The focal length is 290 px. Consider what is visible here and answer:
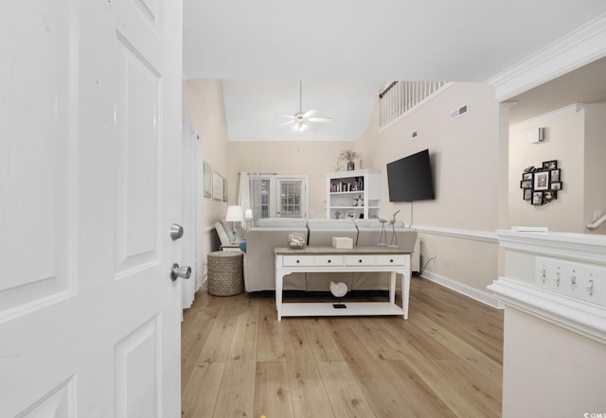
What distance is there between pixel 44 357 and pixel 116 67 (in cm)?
58

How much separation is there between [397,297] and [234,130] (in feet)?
18.5

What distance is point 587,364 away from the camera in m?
0.73

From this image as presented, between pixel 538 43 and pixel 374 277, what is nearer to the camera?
pixel 538 43

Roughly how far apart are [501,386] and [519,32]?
2.65 m

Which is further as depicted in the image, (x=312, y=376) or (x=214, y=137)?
(x=214, y=137)

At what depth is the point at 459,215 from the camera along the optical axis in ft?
12.5

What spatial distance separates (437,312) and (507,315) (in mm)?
2224

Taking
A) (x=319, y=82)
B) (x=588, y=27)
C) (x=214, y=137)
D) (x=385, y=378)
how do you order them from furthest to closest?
(x=319, y=82)
(x=214, y=137)
(x=588, y=27)
(x=385, y=378)

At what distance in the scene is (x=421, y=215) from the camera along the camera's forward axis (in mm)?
4691

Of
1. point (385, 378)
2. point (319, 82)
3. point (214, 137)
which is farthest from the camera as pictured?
point (319, 82)

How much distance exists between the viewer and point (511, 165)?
14.0ft

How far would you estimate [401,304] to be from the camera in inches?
127

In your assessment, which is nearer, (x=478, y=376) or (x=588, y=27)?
(x=478, y=376)

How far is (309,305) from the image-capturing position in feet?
10.0

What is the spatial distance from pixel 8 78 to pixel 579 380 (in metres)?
1.32

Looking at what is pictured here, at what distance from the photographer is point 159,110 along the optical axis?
0.86 meters

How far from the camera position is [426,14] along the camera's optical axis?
217cm

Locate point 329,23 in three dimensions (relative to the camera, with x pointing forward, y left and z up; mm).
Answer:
(2268, -209, 1442)

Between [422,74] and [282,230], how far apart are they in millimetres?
2277

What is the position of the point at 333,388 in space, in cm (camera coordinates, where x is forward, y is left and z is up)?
(174, -18, -107)

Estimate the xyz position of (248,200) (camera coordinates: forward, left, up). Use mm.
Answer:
(7406, 1378, 204)

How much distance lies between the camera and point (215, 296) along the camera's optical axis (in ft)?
11.6
